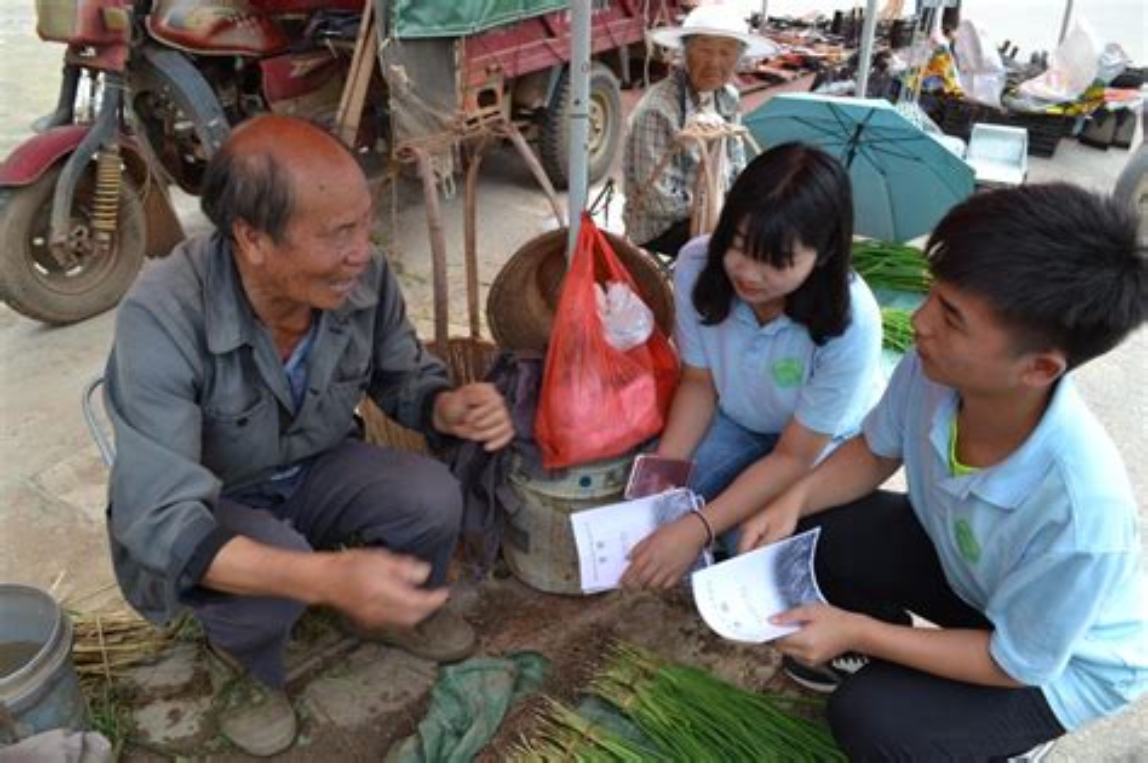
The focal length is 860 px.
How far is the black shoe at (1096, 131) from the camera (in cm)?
638.3
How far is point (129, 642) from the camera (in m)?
2.14
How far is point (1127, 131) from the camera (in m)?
6.35
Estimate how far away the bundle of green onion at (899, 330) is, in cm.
352.4
